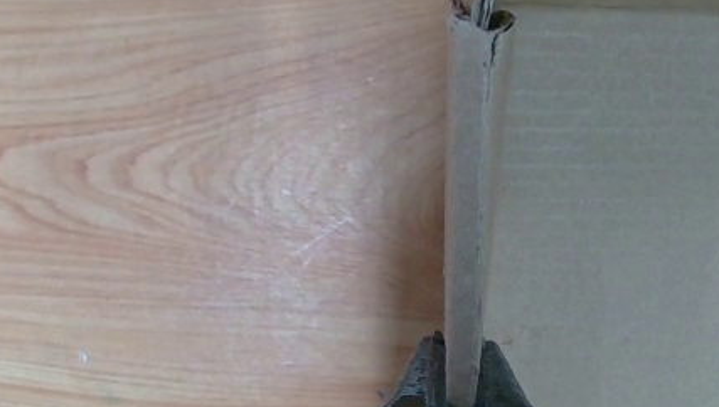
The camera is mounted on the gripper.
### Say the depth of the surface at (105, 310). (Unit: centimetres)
The camera is 19.9cm from the surface at (105, 310).

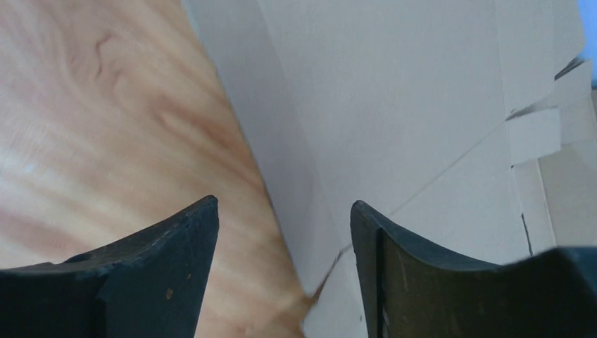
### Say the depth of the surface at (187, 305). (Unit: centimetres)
The camera is 10.8cm from the surface at (187, 305).

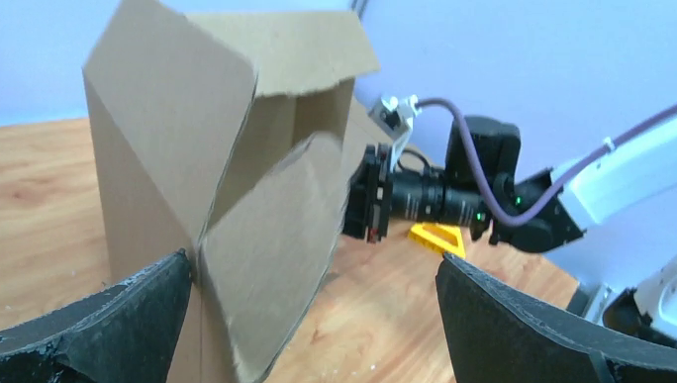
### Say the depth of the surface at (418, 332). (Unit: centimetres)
The camera is 53.2cm from the surface at (418, 332).

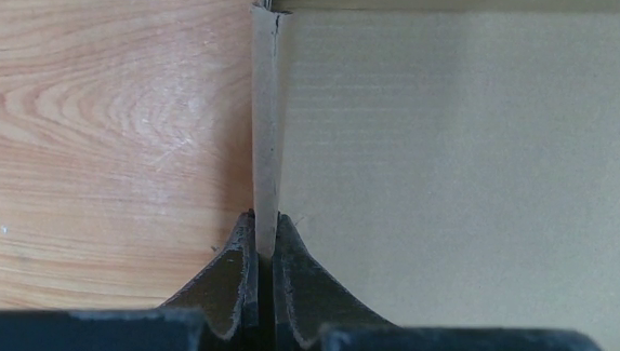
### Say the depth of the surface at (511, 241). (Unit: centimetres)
The camera is 18.4cm from the surface at (511, 241).

